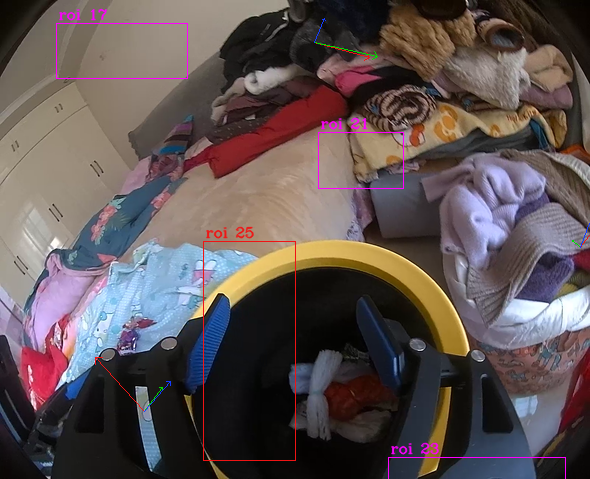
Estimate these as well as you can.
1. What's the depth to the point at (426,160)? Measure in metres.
Approximately 0.556 metres
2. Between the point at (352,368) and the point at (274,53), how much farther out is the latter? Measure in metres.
Approximately 0.290 metres
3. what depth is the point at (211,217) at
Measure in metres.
Approximately 0.505 metres
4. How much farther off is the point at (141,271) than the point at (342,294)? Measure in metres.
Approximately 0.219 metres
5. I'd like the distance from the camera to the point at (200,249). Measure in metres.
Approximately 0.348 metres
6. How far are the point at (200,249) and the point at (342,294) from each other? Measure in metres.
Approximately 0.238 metres
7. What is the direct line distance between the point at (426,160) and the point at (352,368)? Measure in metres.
Approximately 0.592 metres
